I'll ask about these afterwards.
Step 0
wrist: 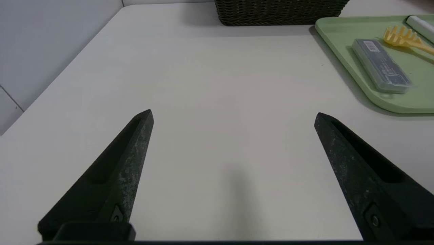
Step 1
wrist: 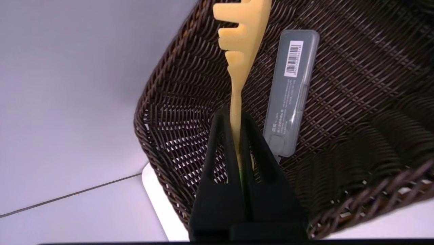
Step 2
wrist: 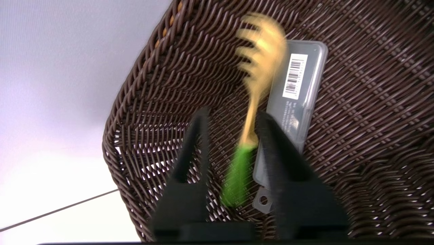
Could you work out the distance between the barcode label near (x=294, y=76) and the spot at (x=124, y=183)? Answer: 18.1 cm
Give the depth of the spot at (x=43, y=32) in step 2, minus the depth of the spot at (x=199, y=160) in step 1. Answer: -14.9 cm
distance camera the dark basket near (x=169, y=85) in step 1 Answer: 23.8 cm
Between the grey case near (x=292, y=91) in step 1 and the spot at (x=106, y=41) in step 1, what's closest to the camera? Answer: The spot at (x=106, y=41) in step 1
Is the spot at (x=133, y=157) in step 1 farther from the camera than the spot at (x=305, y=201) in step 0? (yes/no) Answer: Yes
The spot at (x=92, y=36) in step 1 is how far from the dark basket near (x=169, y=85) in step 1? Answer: 8.4 cm
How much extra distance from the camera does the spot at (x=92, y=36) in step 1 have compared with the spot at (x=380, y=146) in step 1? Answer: 2.3 cm
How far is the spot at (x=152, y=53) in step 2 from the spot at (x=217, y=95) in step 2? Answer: 8.9 cm
